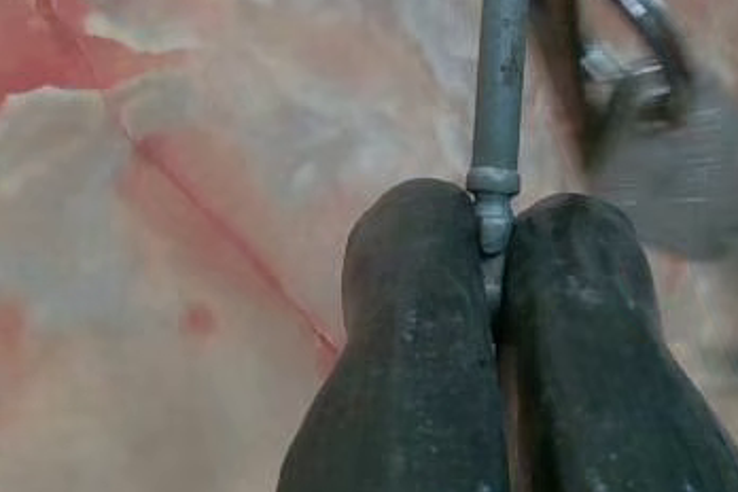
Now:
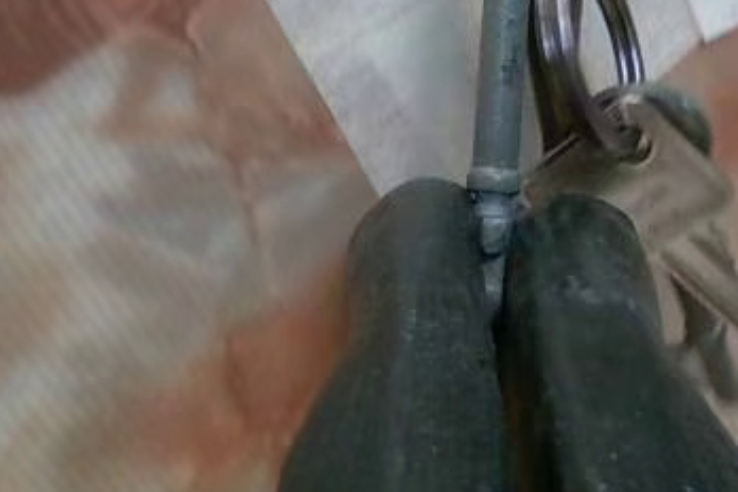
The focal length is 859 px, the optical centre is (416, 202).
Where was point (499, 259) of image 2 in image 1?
on the gripper
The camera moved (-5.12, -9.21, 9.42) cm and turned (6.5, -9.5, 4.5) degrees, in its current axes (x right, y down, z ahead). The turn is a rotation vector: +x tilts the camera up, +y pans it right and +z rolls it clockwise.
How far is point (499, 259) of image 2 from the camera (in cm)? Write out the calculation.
In image 1: it moves with the camera, so can't triangulate
Depth by eye ~ 10.3 cm
